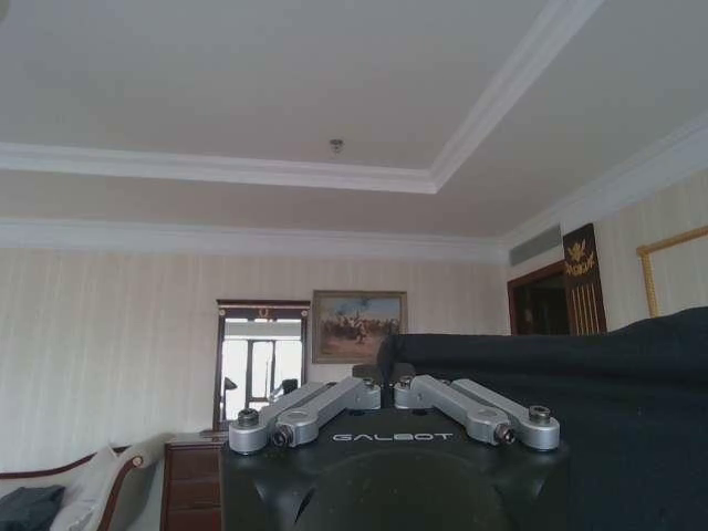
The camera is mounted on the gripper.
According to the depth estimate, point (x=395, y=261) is 381 cm from the camera.
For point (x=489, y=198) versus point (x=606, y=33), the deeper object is point (x=489, y=198).
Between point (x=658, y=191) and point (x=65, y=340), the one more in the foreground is point (x=658, y=191).
